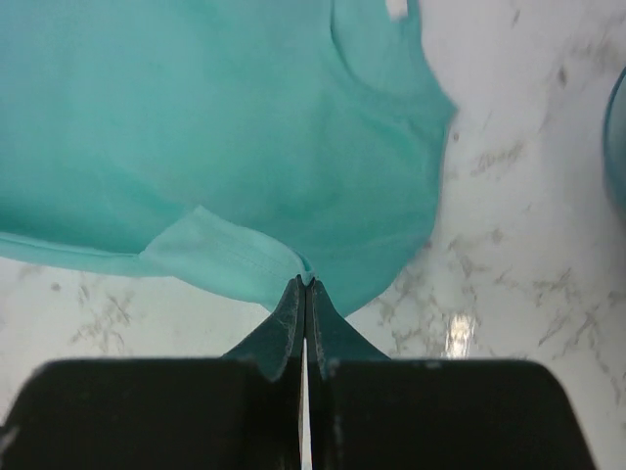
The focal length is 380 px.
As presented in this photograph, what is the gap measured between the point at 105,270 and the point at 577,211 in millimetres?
365

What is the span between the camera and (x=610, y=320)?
23.8cm

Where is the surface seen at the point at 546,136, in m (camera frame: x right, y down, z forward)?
(0.162, -0.068, 0.261)

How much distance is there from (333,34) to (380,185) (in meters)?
0.13

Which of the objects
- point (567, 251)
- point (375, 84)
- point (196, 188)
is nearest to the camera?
point (567, 251)

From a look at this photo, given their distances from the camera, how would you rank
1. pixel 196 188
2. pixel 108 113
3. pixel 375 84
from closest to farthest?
1. pixel 375 84
2. pixel 196 188
3. pixel 108 113

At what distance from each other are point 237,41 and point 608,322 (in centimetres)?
34.5

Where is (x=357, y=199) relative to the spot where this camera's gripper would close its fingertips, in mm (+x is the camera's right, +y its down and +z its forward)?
(37, -48, 141)

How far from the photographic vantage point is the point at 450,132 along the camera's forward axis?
0.914 feet

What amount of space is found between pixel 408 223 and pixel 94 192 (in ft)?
0.86

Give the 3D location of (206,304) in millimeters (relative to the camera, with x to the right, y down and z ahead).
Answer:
(-87, 56, 317)

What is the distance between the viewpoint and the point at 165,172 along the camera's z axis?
321mm

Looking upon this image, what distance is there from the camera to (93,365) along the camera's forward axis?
0.03 m

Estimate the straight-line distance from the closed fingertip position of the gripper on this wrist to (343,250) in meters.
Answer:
0.14

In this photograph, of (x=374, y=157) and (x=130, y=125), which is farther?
(x=130, y=125)

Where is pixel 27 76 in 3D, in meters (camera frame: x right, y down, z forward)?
(-0.271, -0.152, 0.362)

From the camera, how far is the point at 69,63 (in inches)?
13.90

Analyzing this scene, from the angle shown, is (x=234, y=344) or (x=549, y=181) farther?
(x=234, y=344)

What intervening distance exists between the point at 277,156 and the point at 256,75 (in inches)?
2.93

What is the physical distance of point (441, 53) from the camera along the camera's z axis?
28.7 cm

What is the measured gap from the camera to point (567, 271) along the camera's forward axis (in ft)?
0.81

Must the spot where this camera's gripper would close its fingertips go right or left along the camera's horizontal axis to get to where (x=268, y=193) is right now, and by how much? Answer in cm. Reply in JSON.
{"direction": "left", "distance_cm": 3.2}

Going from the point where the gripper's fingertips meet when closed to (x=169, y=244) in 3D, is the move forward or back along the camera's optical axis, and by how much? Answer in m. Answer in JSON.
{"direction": "forward", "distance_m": 0.108}

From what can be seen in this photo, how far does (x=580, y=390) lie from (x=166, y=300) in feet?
1.02

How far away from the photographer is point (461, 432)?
30 mm

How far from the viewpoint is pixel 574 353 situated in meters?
0.24
